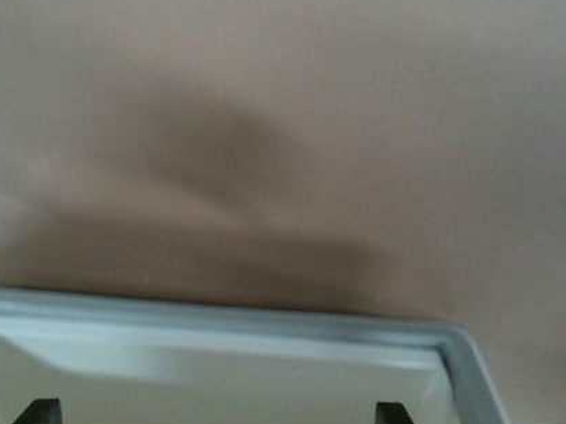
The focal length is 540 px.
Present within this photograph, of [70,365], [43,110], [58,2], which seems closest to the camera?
[58,2]

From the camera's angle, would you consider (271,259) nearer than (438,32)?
No

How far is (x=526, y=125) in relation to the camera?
0.765 feet

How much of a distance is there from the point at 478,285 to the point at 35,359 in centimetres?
23.8

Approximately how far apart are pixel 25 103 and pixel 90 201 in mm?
54

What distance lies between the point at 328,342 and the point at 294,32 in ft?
0.515

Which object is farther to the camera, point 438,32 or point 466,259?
point 466,259

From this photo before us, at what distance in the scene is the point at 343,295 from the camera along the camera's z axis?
0.938ft

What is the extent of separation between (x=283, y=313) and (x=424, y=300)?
76 millimetres

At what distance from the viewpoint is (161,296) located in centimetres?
29.0

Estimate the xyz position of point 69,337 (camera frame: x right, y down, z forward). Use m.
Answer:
(-0.111, 0.066, 0.269)

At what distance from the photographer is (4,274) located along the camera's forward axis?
0.283m

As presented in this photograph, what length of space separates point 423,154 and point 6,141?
190 millimetres

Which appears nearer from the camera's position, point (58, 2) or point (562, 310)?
point (58, 2)

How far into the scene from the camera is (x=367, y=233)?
0.866 ft

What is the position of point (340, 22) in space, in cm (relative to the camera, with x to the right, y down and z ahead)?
(2.2, -7.3, 21.1)

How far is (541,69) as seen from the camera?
22.0cm

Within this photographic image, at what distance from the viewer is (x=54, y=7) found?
0.686 ft

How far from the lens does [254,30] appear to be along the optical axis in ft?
0.701

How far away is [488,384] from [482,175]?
102 millimetres

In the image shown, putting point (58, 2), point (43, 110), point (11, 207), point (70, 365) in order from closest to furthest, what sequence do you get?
point (58, 2)
point (43, 110)
point (11, 207)
point (70, 365)

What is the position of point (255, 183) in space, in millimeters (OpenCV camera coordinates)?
(-13, -13, 251)

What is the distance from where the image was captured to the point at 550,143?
0.778 ft
